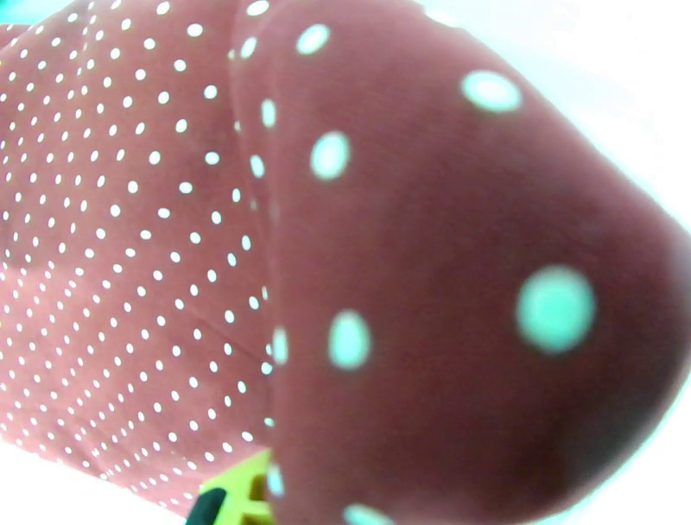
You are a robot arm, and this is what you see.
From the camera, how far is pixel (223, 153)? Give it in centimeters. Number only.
13.2
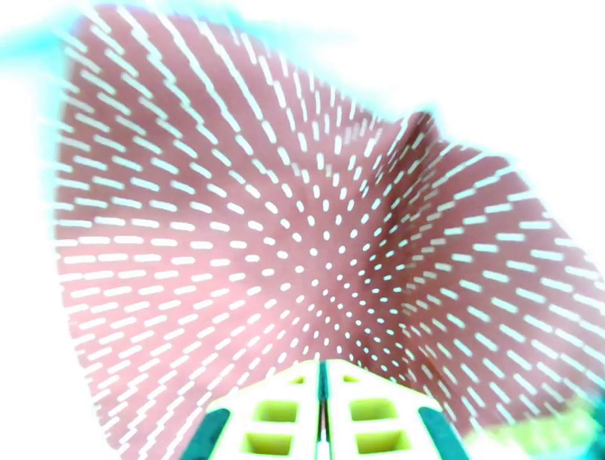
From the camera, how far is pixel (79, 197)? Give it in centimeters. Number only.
11.7
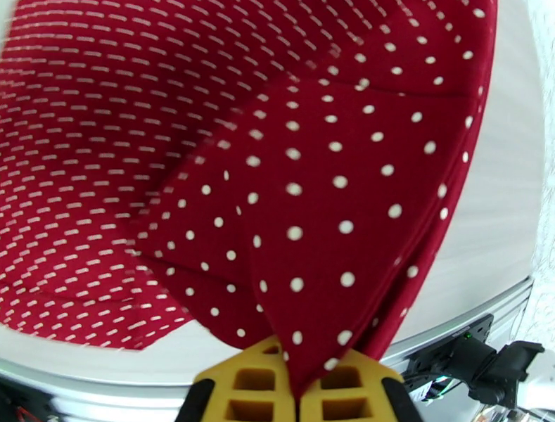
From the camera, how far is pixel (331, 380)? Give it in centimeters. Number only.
7.0
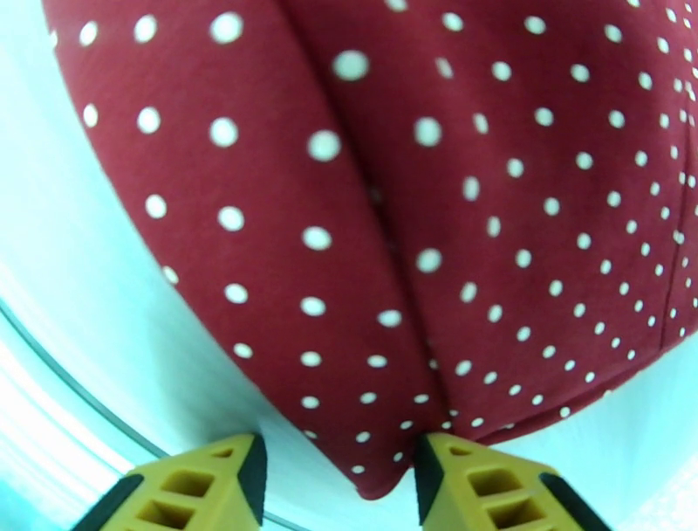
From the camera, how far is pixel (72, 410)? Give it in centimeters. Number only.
8.1
